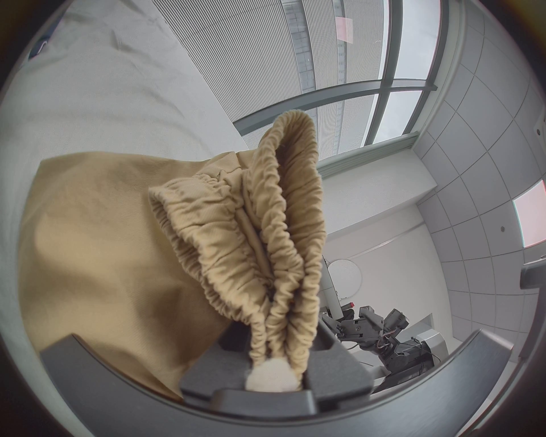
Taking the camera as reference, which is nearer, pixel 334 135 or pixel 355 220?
pixel 334 135

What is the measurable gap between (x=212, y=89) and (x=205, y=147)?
2.713ft

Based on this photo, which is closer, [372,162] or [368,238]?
[372,162]

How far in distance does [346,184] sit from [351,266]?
134.1cm

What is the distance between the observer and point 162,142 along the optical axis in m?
0.216

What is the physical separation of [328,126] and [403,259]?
2572 mm

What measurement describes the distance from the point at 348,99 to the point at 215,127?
4.487ft

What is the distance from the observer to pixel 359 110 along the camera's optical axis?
125.0cm

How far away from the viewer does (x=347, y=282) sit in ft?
7.128

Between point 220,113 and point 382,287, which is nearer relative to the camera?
point 220,113

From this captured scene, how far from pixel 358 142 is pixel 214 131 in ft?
6.758

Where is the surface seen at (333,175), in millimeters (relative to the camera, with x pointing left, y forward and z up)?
(-902, 2011, 635)

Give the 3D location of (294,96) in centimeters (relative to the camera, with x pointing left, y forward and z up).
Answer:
(-19.0, 104.3, 106.7)

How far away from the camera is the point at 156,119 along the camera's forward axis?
20.3cm

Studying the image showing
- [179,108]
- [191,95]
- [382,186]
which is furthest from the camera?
[382,186]

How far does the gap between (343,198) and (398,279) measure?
6.117 feet

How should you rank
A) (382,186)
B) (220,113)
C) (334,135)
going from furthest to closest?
(382,186), (334,135), (220,113)

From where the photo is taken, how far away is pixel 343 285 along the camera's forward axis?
7.132 feet

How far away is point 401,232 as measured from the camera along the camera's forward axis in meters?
2.173

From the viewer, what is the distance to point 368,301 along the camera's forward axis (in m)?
2.066

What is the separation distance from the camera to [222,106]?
0.940 meters

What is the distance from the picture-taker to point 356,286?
213.0cm

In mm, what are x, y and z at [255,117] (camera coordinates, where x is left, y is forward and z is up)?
(146, 1100, 862)
